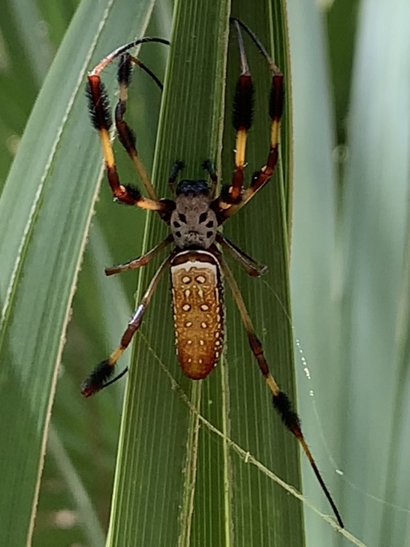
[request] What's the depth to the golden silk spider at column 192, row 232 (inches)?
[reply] 6.0 in.
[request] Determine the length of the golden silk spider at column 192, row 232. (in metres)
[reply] 0.077 m.
